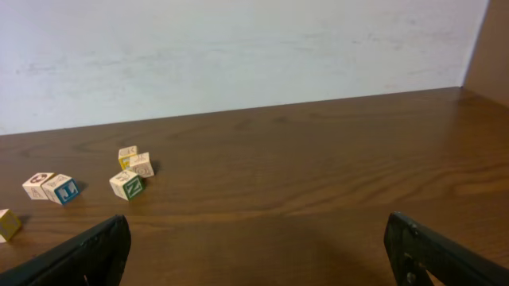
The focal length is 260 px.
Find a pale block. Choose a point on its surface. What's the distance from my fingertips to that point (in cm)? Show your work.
Where the fingertips would meet: at (251, 236), depth ≈ 9.5 cm
Pale block: at (33, 185), depth ≈ 37.3 cm
Forward = object depth - fingertip depth = 37.3 - 9.5 = 27.8 cm
Right of the fingertips ≈ -32.0 cm
Down from the fingertips ≈ 2.9 cm
Total distance = √(forward² + right² + down²) = √(27.8² + (-32.0)² + 2.9²) = 42.5 cm
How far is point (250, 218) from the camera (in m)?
0.325
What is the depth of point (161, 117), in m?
0.617
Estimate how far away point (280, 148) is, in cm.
46.0
